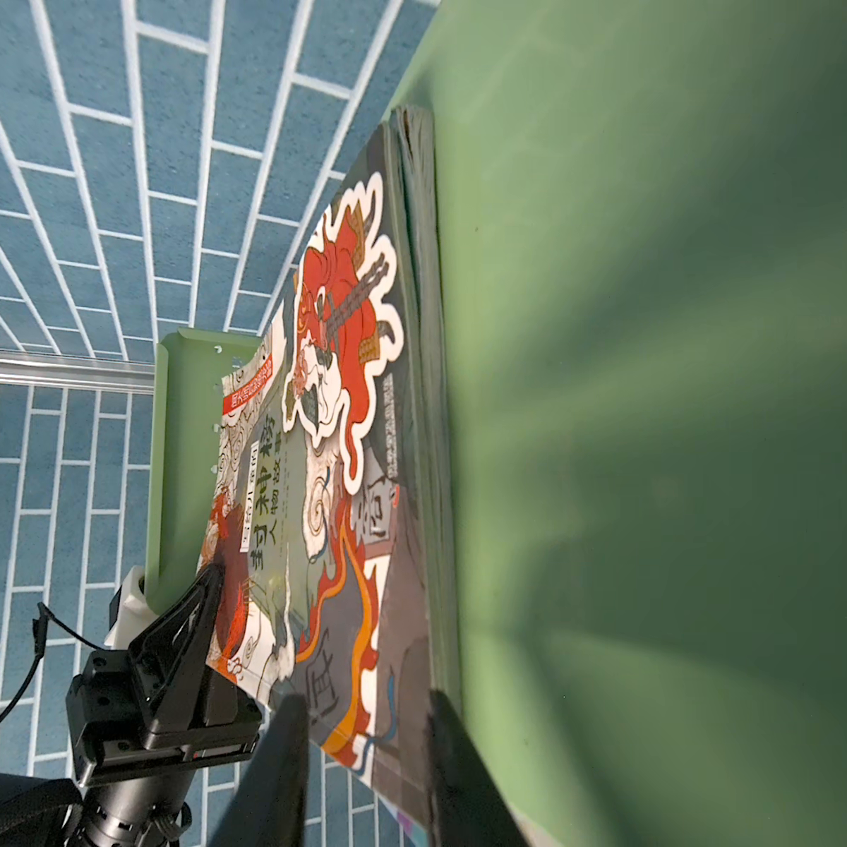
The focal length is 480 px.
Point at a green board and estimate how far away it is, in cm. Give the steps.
Pixel: (197, 357)
Edges: (145, 571), (211, 333)
Span in pixels = √((211 − 145)² + (571 − 333)²) = 247 px
Real span ≈ 17.4 cm
Depth = focal length × real span / span in pixels = 480 × 17.4 / 247 = 33.8 cm
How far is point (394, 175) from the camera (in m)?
0.143
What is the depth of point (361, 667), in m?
0.139
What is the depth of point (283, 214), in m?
0.389
